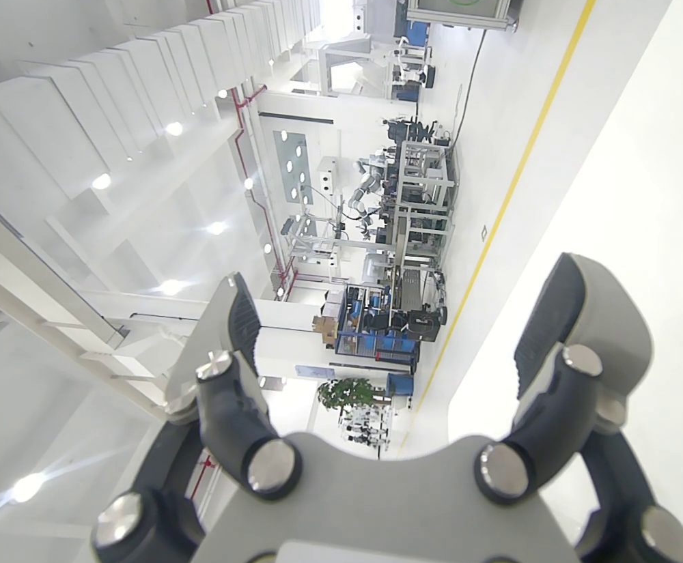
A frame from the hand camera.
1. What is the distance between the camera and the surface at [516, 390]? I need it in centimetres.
45.1cm
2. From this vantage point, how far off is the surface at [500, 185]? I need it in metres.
2.319m
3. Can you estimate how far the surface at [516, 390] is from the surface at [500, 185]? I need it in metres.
2.371m
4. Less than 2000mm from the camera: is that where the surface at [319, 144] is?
nope
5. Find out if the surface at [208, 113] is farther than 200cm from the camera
yep
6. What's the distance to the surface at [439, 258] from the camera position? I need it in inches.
179.7in
